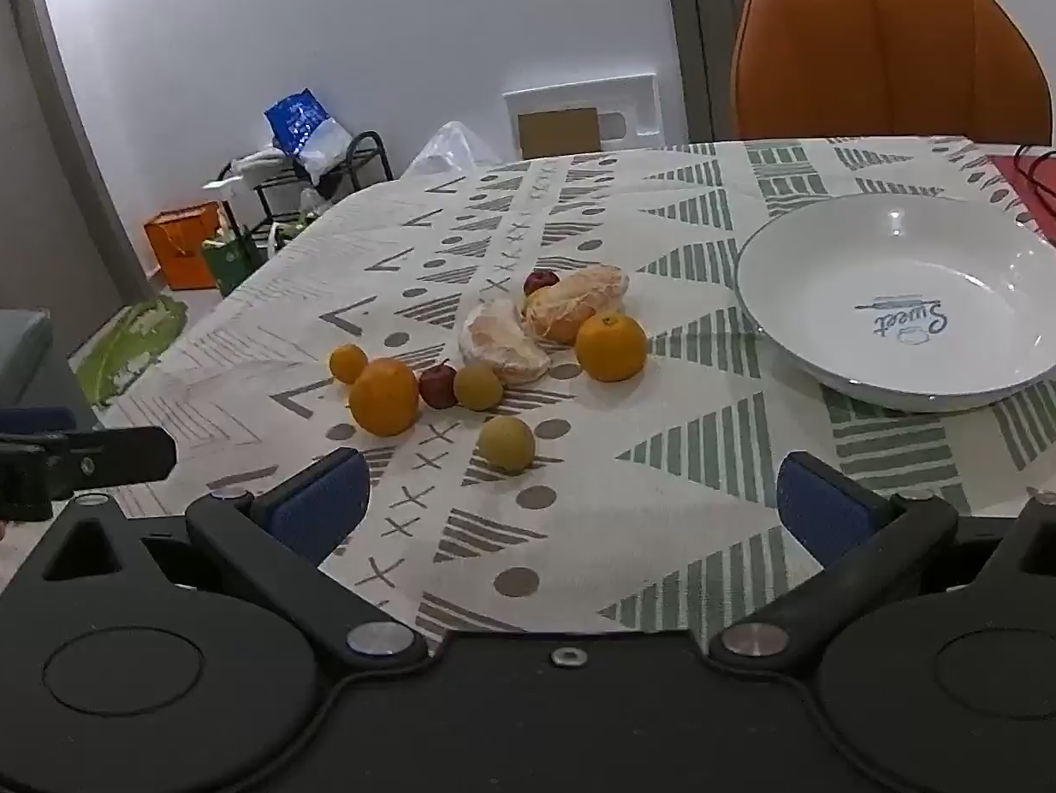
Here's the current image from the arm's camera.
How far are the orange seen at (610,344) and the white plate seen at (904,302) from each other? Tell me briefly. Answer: I'd say 181 millimeters.
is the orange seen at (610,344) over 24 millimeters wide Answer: yep
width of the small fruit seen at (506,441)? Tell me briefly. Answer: Around 29 millimeters, I'd say.
